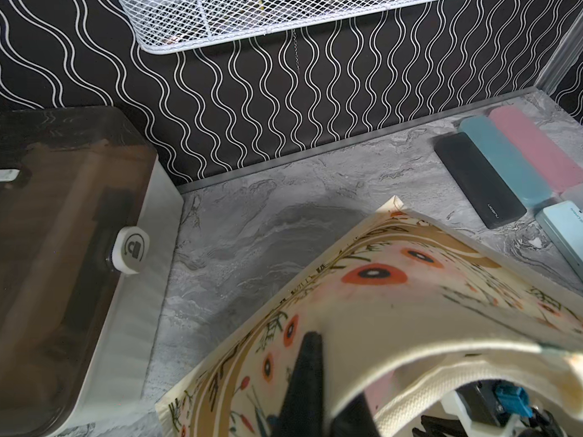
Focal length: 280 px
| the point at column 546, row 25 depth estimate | 0.498 metres |
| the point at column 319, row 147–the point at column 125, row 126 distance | 0.346 metres |
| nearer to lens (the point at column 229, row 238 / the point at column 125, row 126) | the point at column 125, row 126 |
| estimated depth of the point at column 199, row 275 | 0.493 metres |
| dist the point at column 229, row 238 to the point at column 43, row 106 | 0.313 metres |
